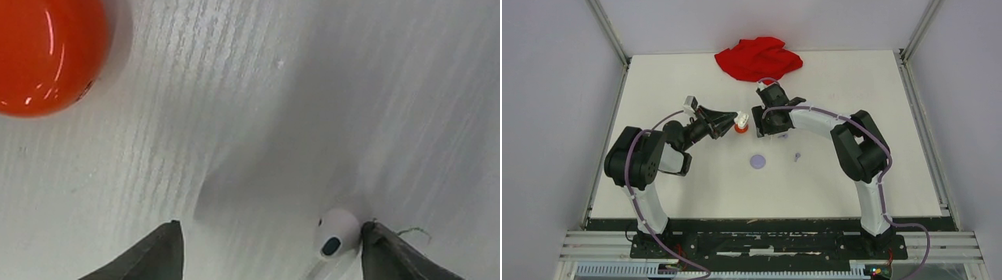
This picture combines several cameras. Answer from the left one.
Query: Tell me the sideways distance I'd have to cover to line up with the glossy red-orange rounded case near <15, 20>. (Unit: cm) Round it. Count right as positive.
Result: -6
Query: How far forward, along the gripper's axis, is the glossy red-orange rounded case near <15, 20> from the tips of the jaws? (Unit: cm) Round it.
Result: 3
